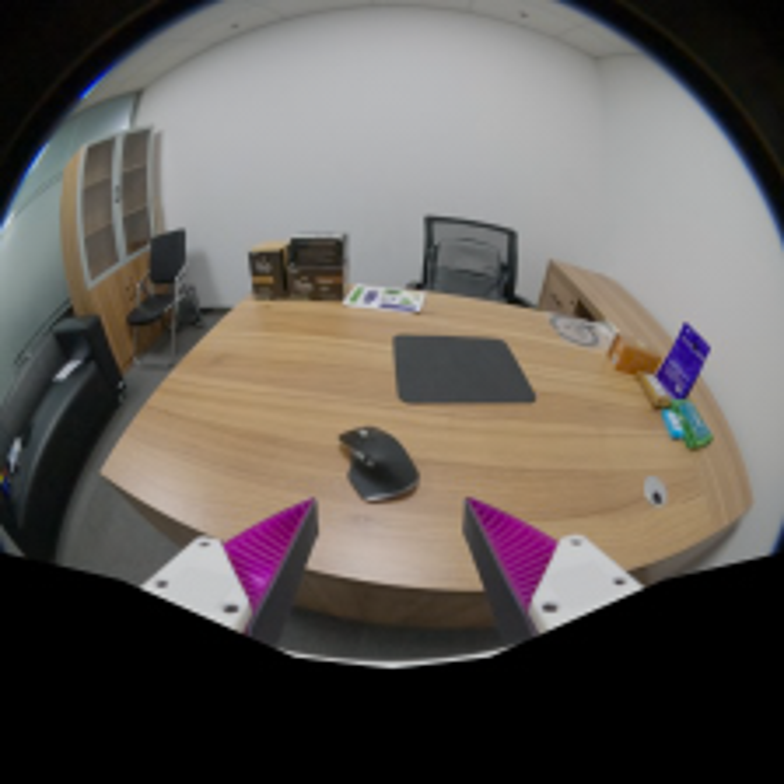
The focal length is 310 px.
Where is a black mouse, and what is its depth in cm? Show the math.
Pixel: (383, 470)
Endpoints: (372, 428), (390, 500)
Apparent size = sqrt((390 - 372)^2 + (500 - 428)^2) = 74 px
Real size: about 9.8 cm
Distance = focal length * real size / apparent size = 310 * 9.8 / 74 = 41.1 cm
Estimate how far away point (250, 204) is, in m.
1.665
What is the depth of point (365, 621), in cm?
76.4
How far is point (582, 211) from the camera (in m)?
1.399
